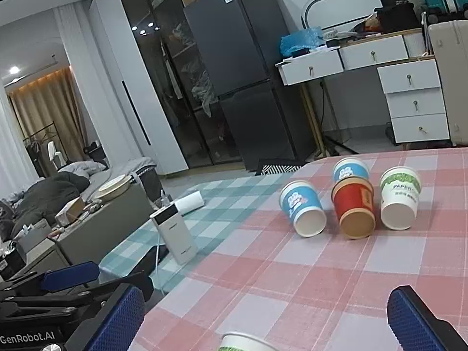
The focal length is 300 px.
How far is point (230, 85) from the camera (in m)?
2.110
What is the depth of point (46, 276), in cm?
20.1
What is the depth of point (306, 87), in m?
2.024
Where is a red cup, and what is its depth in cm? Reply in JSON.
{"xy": [352, 194], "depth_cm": 45.0}
